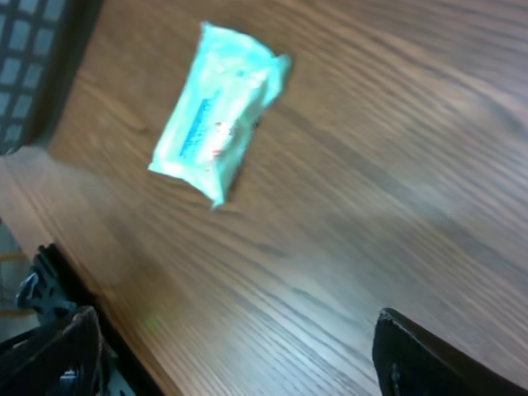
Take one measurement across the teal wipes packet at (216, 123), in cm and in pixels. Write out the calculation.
Physical size ≈ 11.9 cm
Edges: (193, 184), (250, 36)
Apparent size = √((250 - 193)² + (184 - 36)²) = 159 px
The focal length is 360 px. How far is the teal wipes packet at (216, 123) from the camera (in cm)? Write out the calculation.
Depth = focal length · physical size / apparent size = 360 · 11.9 / 159 = 26.9 cm
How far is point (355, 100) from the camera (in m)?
0.241
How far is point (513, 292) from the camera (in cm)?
20.0
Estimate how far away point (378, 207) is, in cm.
23.7
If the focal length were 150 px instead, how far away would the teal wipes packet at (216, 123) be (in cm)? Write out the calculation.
Depth = focal length · physical size / apparent size = 150 · 11.9 / 159 = 11.2 cm
